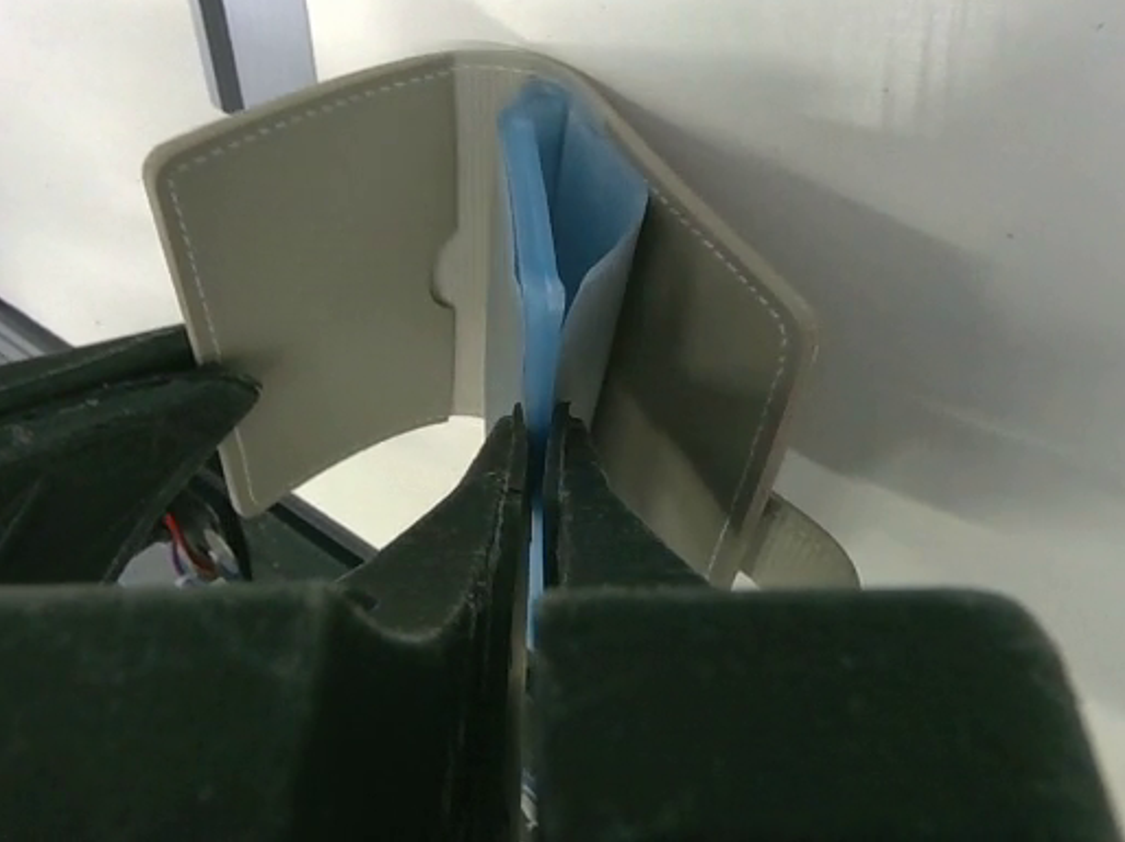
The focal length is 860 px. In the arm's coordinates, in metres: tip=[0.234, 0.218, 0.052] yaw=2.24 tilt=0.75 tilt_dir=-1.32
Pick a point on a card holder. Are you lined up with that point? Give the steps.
Card holder: pixel (327, 219)
Going straight down, the gripper lands at: (610, 387)
Offset right in the picture ≈ -0.052 m
Offset up in the picture ≈ 0.027 m
Picture right, in the arm's axes = (cos(yaw), sin(yaw)) = (cos(2.24), sin(2.24)) = (-0.620, 0.784)
Picture up, in the arm's axes = (-sin(yaw), cos(yaw)) = (-0.784, -0.620)
Move = offset right × picture right + offset up × picture up = -0.052 × (-0.620, 0.784) + 0.027 × (-0.784, -0.620) = (0.011, -0.058) m
Target = tip + move = (0.234, 0.218) + (0.011, -0.058) = (0.245, 0.160) m
Length of the move = √(0.011² + (-0.058)²) = 0.059 m
Lined up (within 0.02 m)? 0.059 ≥ 0.02, so no
